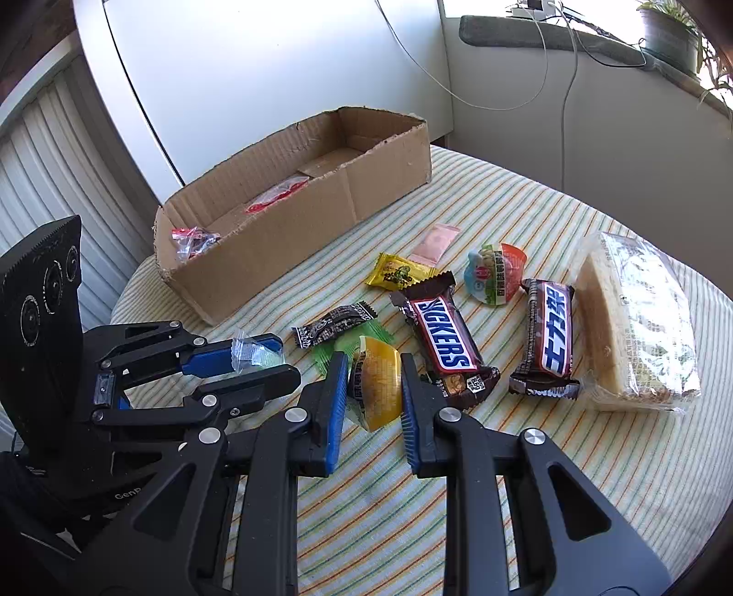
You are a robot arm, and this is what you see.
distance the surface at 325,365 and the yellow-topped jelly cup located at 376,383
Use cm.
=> Around 7.0 centimetres, point to point.
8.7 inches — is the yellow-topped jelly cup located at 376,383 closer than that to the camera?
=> Yep.
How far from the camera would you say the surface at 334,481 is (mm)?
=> Its depth is about 120 millimetres.
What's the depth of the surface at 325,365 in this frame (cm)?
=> About 16.1 centimetres from the camera.
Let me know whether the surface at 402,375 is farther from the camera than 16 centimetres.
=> Nope.
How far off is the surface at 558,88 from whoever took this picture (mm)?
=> 341 millimetres or so.
